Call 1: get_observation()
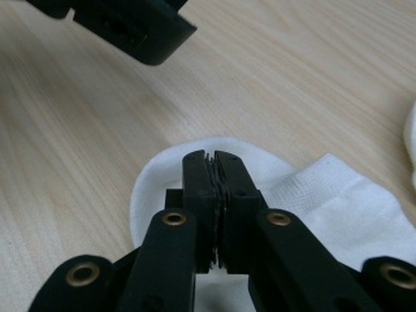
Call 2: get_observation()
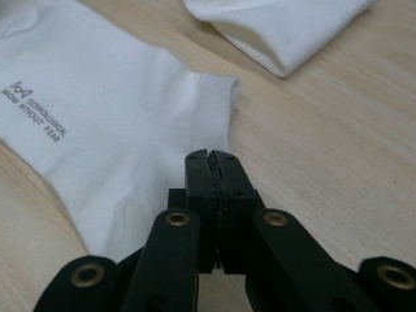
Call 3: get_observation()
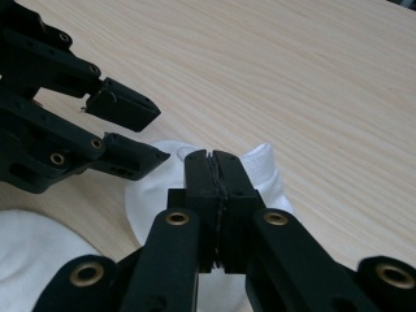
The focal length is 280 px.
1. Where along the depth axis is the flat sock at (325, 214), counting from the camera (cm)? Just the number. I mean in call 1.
11.1
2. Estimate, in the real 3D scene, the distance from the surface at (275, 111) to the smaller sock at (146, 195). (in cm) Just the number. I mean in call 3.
13.2
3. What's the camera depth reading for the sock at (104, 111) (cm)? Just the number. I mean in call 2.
12.5
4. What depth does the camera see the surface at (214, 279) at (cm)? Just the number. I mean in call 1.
9.2
